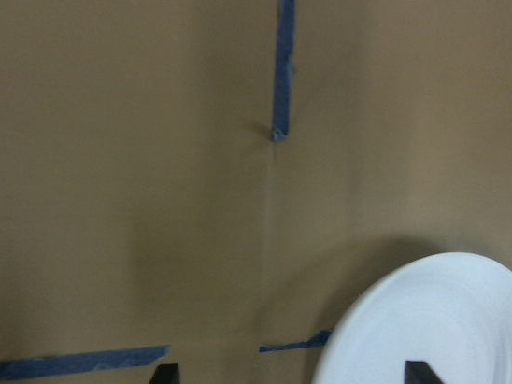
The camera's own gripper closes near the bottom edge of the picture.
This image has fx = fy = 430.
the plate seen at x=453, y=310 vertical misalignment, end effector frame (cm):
2.2 down
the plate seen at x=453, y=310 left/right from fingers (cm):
12.8 right
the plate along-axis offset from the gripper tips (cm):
15.0
